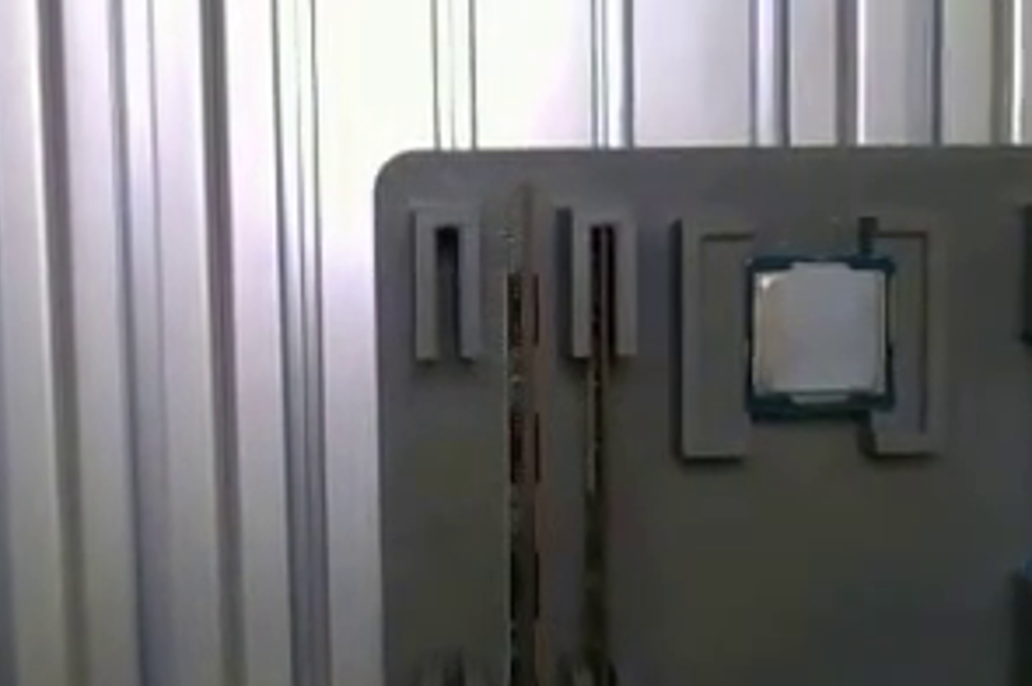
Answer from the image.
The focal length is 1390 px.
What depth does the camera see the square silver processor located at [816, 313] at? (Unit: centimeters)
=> 32.8 centimeters
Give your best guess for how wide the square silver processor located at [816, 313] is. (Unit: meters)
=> 0.032 meters
